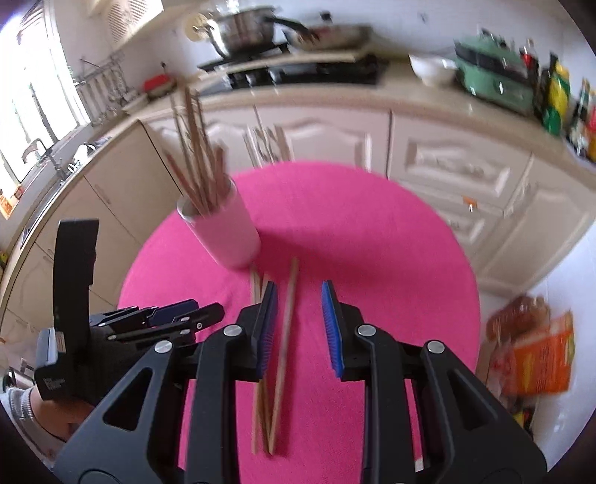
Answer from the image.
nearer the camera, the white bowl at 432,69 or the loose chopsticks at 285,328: loose chopsticks
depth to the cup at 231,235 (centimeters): 28
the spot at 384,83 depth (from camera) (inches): 20
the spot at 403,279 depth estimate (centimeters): 27
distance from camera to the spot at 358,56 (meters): 0.52
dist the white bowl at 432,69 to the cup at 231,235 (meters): 0.67
